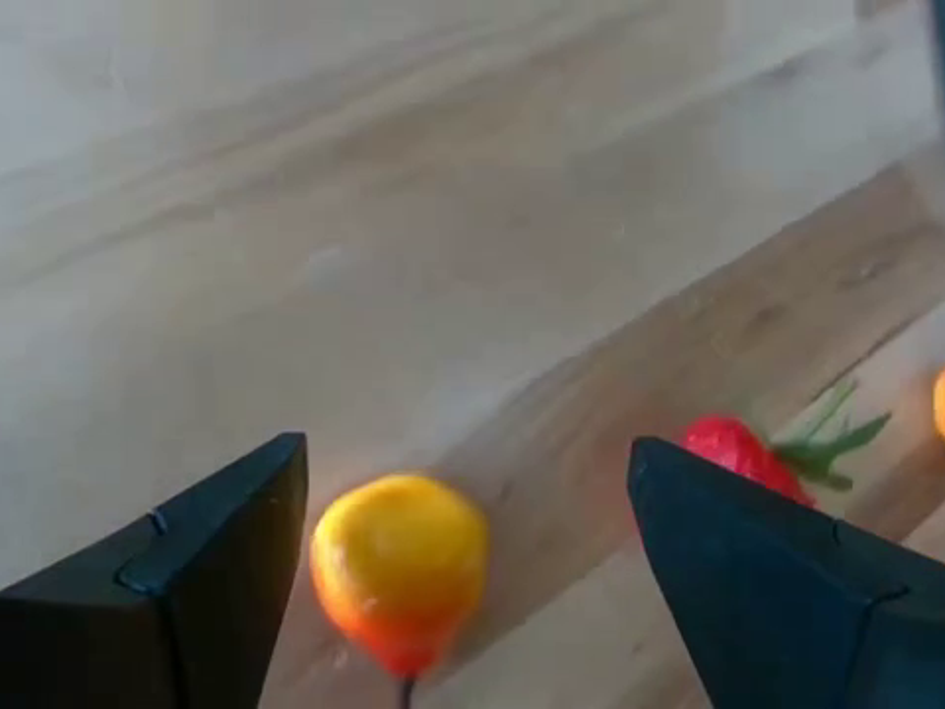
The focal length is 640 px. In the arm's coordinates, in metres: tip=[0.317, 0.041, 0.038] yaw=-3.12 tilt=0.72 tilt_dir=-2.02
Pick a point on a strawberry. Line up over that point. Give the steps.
Strawberry: at (721, 440)
Spot straight below the gripper: (432, 478)
Offset right in the image ≈ 0.062 m
Offset up in the image ≈ 0.010 m
Image right, in the arm's axes = (cos(yaw), sin(yaw)) = (cos(-3.12), sin(-3.12)) = (-1.000, -0.022)
Image up, in the arm's axes = (-sin(yaw), cos(yaw)) = (0.022, -1.000)
Move = offset right × image right + offset up × image up = 0.062 × (-1.000, -0.022) + 0.010 × (0.022, -1.000) = (-0.062, -0.011) m
Goal = tip + move = (0.317, 0.041) + (-0.062, -0.011) = (0.255, 0.030) m
Distance to move = √((-0.062)² + (-0.011)²) = 0.063 m
Lined up already (within 0.02 m)? 0.063 ≥ 0.02, so no
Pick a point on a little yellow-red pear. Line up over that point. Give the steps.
Little yellow-red pear: at (400, 530)
Spot straight below the gripper: (432, 478)
Offset right in the image ≈ -0.007 m
Offset up in the image ≈ -0.009 m
Image right, in the arm's axes = (cos(yaw), sin(yaw)) = (cos(-3.12), sin(-3.12)) = (-1.000, -0.022)
Image up, in the arm's axes = (-sin(yaw), cos(yaw)) = (0.022, -1.000)
Move = offset right × image right + offset up × image up = -0.007 × (-1.000, -0.022) + (-0.009) × (0.022, -1.000) = (0.007, 0.009) m
Goal = tip + move = (0.317, 0.041) + (0.007, 0.009) = (0.324, 0.050) m
Distance to move = √(0.007² + 0.009²) = 0.011 m
Lined up already (within 0.02 m)? 0.011 < 0.02, so yes
